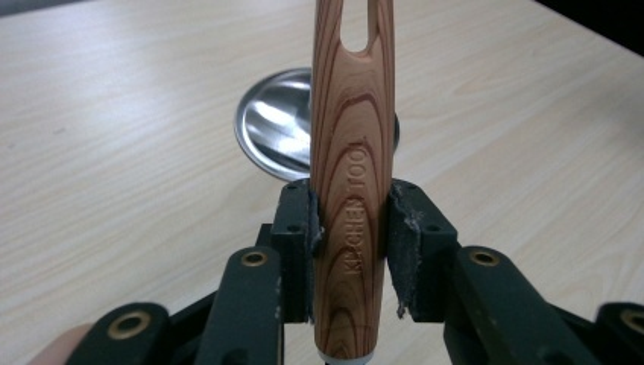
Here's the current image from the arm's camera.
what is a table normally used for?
putting things on
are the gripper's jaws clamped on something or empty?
clamped on something
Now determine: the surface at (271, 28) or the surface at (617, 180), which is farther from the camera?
the surface at (271, 28)
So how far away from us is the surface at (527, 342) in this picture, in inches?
approximately 1.9 in
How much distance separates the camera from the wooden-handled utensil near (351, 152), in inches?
approximately 3.6 in
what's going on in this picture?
a black gripper is holding a wood-grain handle over a pale wooden table, with a round shiny metal object behind it.
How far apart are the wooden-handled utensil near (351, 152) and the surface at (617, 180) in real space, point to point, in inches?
approximately 13.1 in
